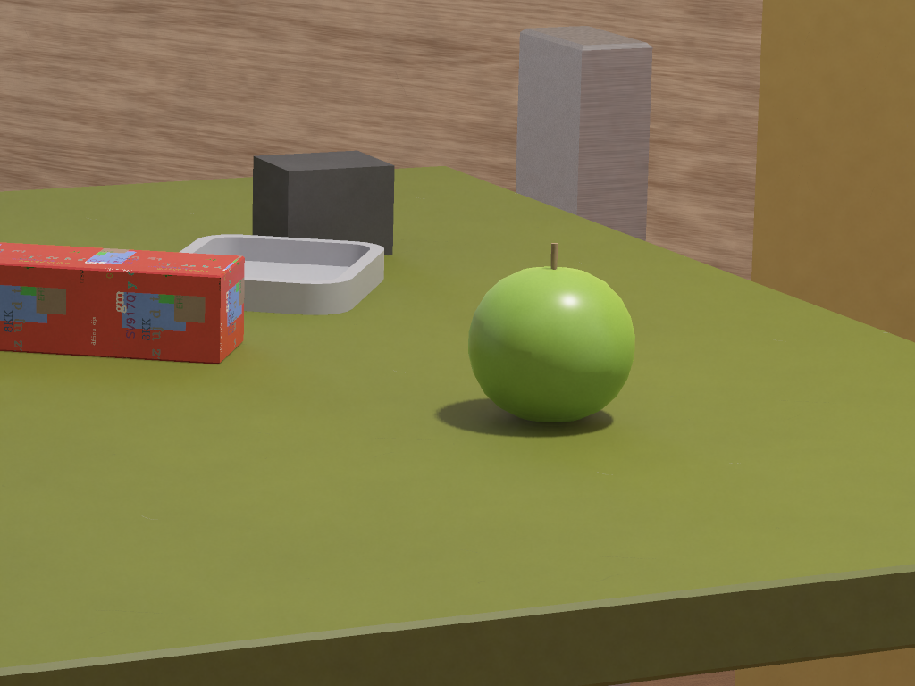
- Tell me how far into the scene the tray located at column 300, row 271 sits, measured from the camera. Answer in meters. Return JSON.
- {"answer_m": 1.77}
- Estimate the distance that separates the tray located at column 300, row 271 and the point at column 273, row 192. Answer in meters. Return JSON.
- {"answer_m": 0.06}
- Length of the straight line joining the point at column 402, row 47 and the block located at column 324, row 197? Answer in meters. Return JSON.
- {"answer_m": 2.64}
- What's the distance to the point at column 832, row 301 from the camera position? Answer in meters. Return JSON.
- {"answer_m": 2.11}
